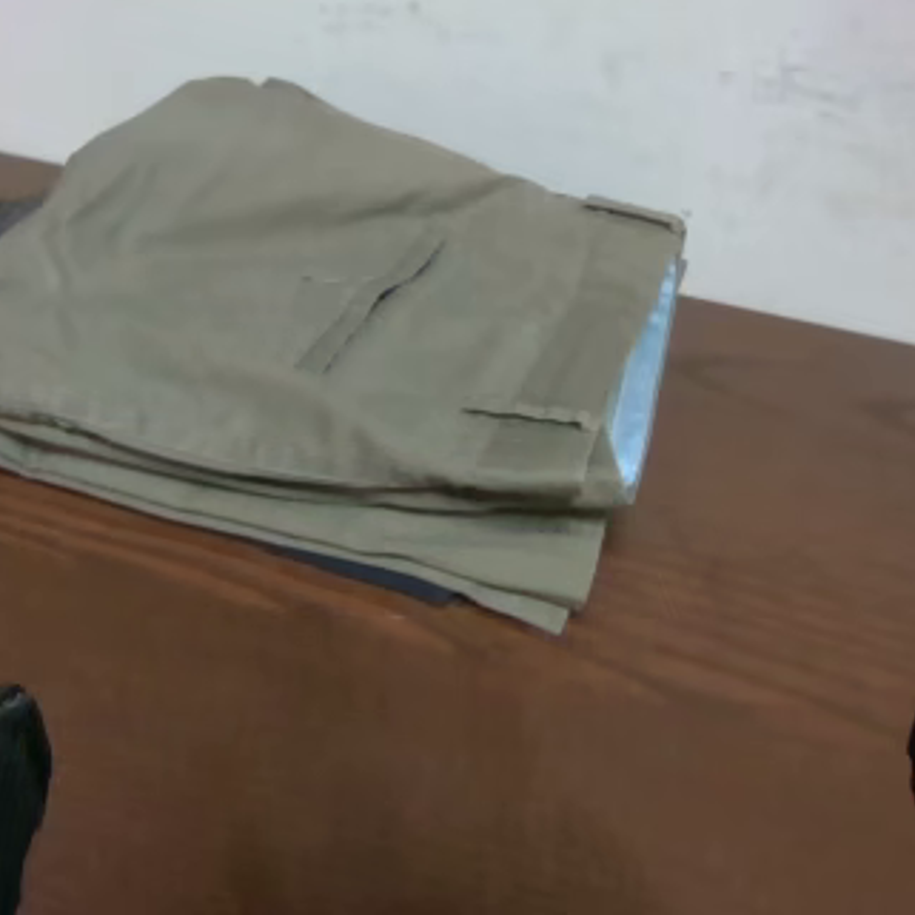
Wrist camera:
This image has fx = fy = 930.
Left or right: which way must the jaws travel to line up with the khaki fabric at pixel (283,343)?
=> left
Report the distance the khaki fabric at pixel (283,343) lies ahead of the fingertips along the gripper's heading. Measure in millimeters.
=> around 265 millimeters
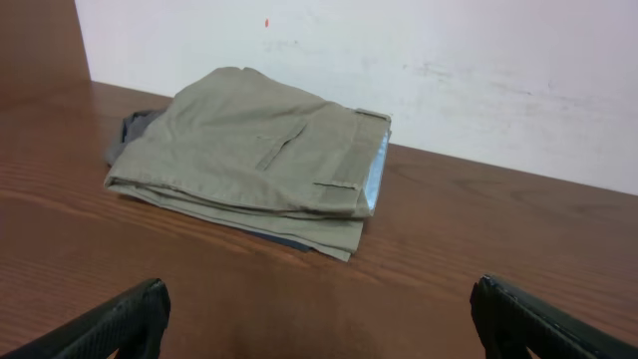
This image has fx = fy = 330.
Left or right: which way must the jaws travel to line up with the khaki fabric at pixel (251,159)?
=> left
Report the distance the khaki fabric at pixel (251,159) lies ahead of the fingertips along the gripper's heading. Measure in millimeters.
=> around 266 millimeters
